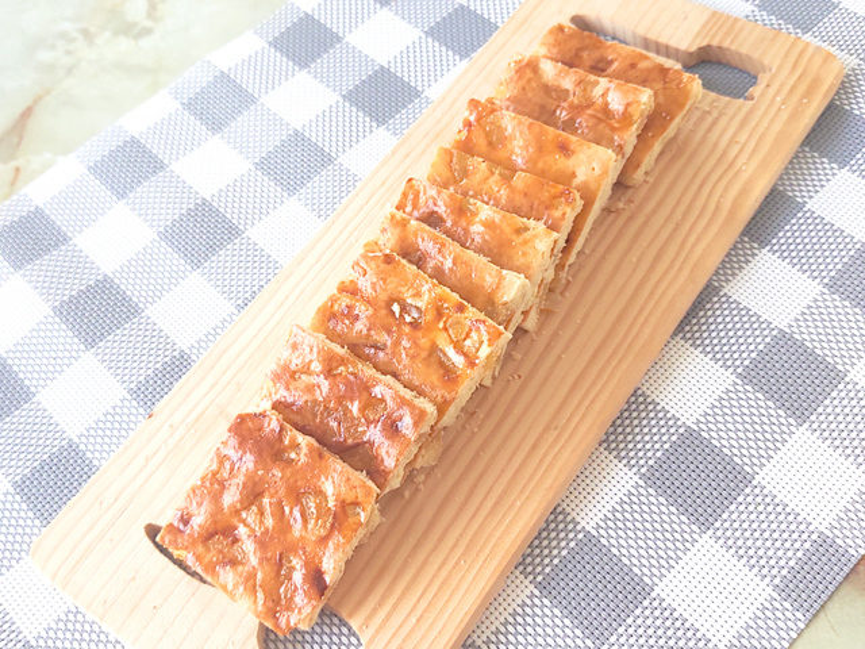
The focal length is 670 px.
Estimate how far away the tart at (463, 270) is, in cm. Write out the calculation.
Edges: (385, 217), (525, 310)
Physical size ≈ 6.0 cm
Size in pixels = √((525 - 385)² + (310 - 217)²) = 168 px
Distance = focal length · physical size / size in pixels = 670 · 6.0 / 168 = 23.9 cm
